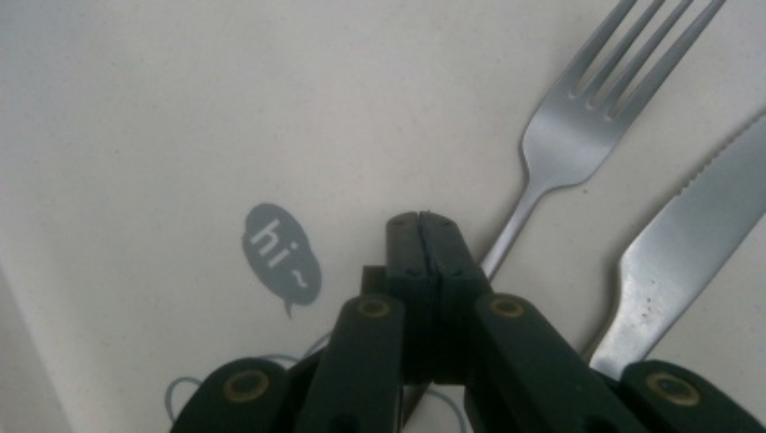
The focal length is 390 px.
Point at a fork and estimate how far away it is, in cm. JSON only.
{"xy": [580, 121], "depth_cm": 11.3}
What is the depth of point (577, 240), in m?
0.110
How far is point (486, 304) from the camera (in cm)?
7.0
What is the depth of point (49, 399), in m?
0.112
